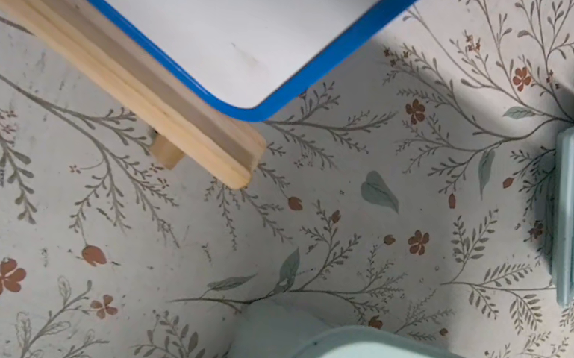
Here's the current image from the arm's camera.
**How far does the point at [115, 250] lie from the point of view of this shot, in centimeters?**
About 27.6 centimeters.

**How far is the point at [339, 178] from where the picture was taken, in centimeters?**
About 31.0 centimeters.

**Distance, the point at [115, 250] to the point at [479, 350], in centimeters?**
About 26.0 centimeters.

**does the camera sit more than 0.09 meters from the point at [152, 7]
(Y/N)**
Y.

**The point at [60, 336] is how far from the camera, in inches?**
About 10.6 inches.

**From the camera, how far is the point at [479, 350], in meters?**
About 0.352 meters.

